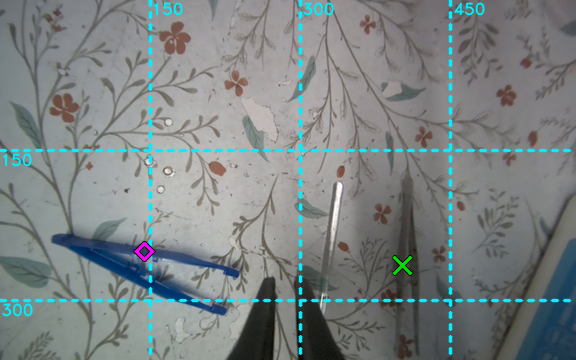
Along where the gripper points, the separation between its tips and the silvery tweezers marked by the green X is 4.1 cm.
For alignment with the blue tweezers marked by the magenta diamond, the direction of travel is left.
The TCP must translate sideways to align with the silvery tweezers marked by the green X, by 8.7 cm right.
